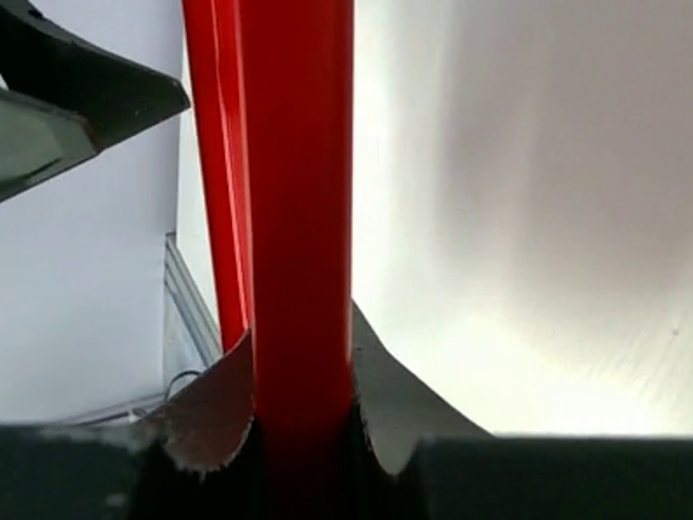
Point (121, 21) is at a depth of 60.2 cm.
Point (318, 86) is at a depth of 6.5 cm.
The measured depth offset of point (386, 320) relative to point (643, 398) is 14.6 cm.
